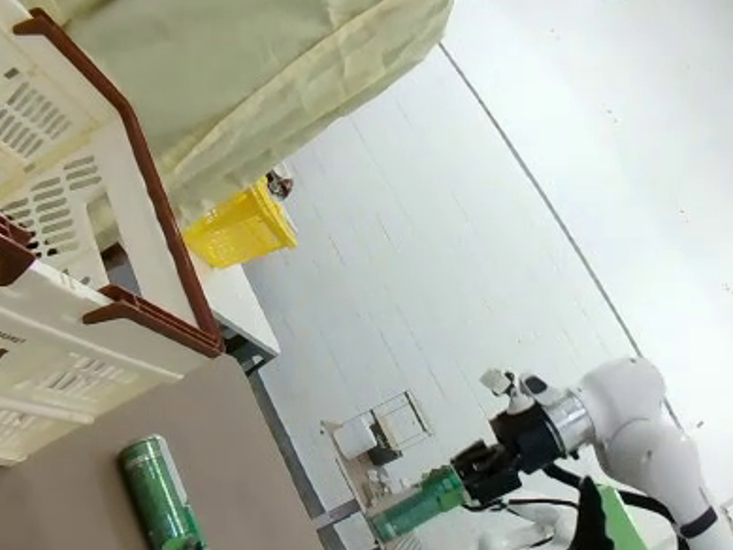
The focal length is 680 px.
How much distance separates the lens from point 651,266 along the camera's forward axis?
435.3 cm

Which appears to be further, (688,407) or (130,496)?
(688,407)

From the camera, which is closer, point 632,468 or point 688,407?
point 632,468

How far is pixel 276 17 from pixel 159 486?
56.6 centimetres

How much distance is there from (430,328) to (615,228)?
145.3cm

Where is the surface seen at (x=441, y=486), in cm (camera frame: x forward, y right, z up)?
(83.8, 9.7, -26.9)

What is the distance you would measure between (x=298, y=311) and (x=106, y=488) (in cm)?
435.7

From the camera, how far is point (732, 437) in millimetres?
4038

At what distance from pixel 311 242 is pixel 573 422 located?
422.6 centimetres

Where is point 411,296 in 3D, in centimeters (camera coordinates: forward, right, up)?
(475.8, 31.6, -14.9)

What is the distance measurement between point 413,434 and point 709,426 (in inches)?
88.49

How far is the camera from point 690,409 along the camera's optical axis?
4.146 meters

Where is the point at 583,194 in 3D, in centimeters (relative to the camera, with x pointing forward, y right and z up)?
(455.1, 149.2, 57.0)

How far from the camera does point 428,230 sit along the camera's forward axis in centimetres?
479.8

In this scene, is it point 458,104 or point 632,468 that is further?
point 458,104

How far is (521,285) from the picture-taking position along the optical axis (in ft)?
15.002

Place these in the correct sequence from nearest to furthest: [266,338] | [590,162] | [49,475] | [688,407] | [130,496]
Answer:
[49,475], [130,496], [266,338], [688,407], [590,162]

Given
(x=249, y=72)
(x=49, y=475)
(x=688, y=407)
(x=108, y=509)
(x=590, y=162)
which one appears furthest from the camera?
(x=590, y=162)

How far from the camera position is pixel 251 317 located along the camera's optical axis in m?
1.682

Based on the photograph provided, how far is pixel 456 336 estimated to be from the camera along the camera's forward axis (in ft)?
15.212

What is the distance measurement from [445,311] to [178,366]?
4.288 meters

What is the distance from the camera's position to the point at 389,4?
867 mm

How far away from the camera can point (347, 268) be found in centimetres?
490.4
